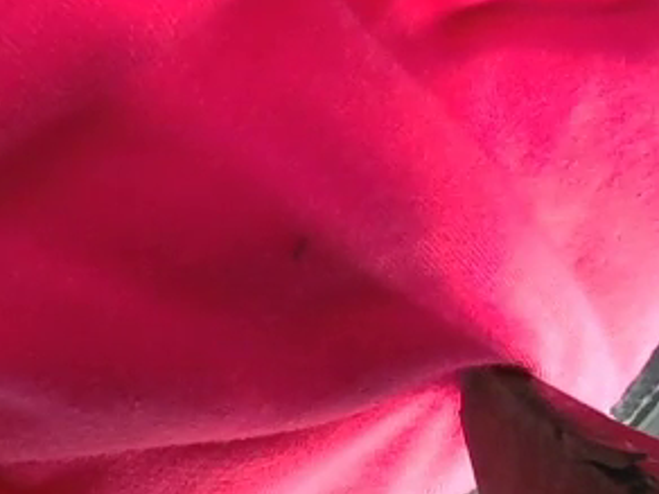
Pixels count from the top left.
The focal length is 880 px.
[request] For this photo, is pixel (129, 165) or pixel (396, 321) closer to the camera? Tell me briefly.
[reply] Pixel (129, 165).
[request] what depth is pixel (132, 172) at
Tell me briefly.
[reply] Approximately 10.4 cm.
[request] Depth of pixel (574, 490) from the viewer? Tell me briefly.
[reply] 10.7 cm, roughly.
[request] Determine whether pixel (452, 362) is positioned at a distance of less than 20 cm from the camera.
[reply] yes
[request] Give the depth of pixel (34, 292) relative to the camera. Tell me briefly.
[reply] 9.9 cm.
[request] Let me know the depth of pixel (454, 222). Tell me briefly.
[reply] 12.7 cm from the camera.
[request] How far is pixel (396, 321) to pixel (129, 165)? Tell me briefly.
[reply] Roughly 4.7 cm in a straight line.
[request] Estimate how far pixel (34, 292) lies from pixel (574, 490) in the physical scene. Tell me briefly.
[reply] Looks like 6.7 cm.
